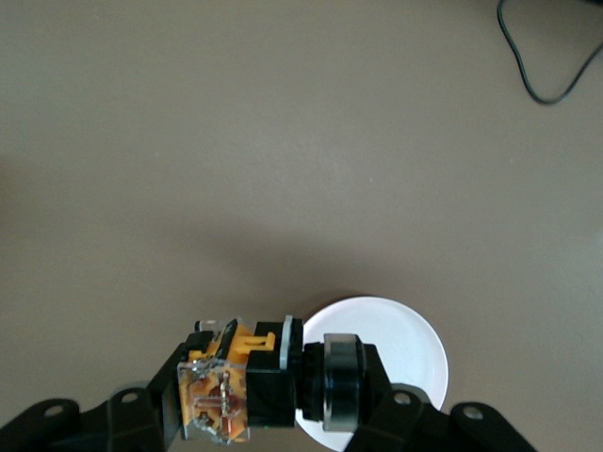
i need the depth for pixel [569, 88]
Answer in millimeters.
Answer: Roughly 396 millimeters
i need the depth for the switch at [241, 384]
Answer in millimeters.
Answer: Roughly 124 millimeters
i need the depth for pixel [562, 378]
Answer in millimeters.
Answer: Roughly 423 millimeters
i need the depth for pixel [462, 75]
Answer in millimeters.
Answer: Roughly 395 millimeters
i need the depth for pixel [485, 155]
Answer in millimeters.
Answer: Roughly 402 millimeters
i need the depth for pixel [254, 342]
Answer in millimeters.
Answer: Roughly 136 millimeters
